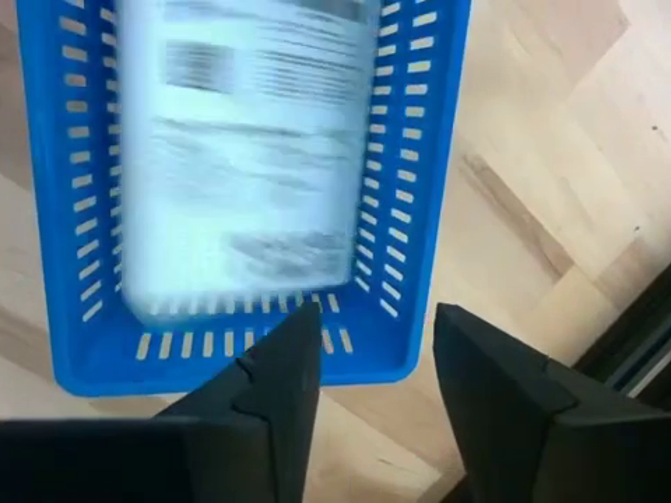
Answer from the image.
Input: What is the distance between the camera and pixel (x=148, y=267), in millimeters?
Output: Approximately 160 mm.
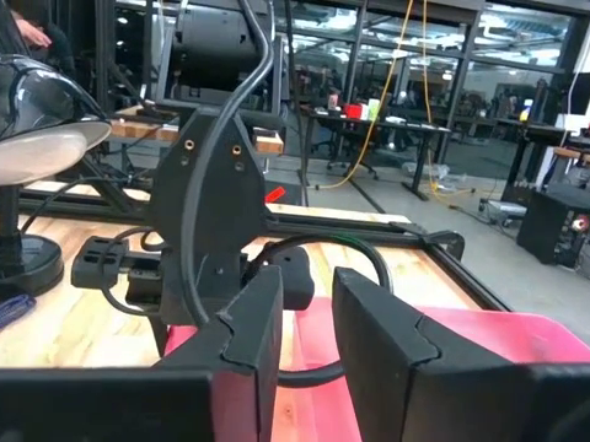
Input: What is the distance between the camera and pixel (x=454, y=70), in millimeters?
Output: Approximately 4659 mm.
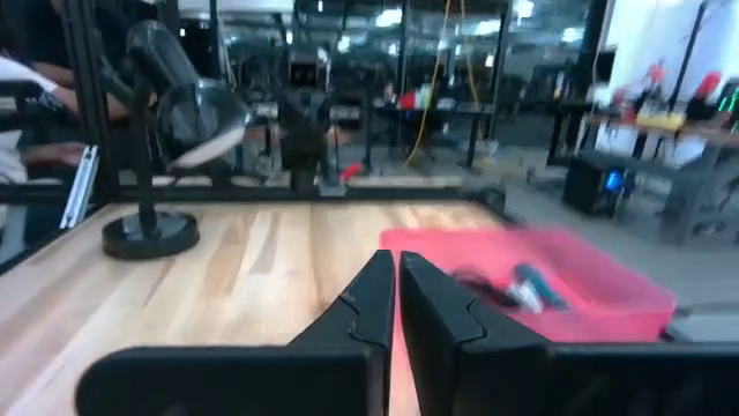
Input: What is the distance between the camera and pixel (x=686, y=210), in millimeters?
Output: Approximately 2703 mm.
